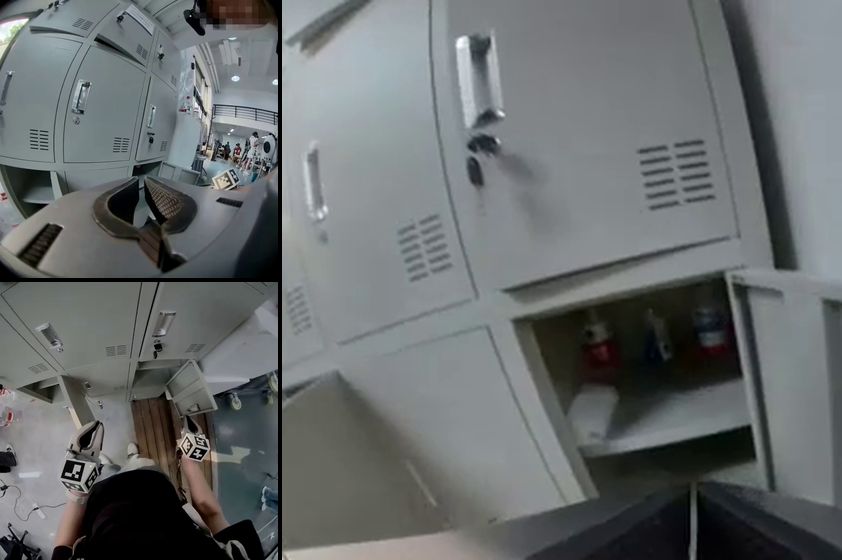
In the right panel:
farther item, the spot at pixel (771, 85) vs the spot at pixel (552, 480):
The spot at pixel (552, 480).
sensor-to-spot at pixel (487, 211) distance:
346 mm.
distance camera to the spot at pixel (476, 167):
307 mm.
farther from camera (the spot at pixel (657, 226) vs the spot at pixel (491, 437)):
The spot at pixel (491, 437).
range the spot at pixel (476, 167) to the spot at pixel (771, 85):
288 mm.
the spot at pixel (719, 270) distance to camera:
288 mm.
